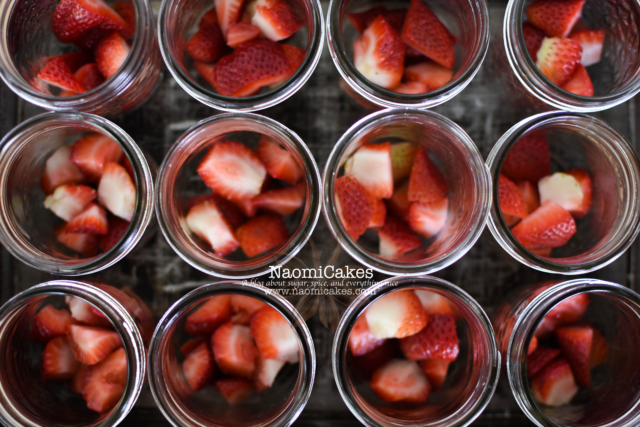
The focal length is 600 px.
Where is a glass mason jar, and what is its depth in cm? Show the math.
Location: (452, 169)
Opposite edges: (368, 115), (462, 255)
Size in the image = √((462 − 368)² + (255 − 115)²) = 169 px
Real size ≈ 7.2 cm
Depth = focal length × real size ÷ size in the image = 600 × 7.2 ÷ 169 = 25.6 cm
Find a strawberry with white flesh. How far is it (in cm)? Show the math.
Location: (380, 54)
Opposite edges: (374, 20), (386, 88)
Size in the image = √((386 − 374)² + (88 − 20)²) = 69 px
Real size ≈ 3.1 cm
Depth = focal length × real size ÷ size in the image = 600 × 3.1 ÷ 69 = 27.0 cm
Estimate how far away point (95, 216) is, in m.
0.27
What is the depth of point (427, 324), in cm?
27.3
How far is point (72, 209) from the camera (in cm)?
27.9
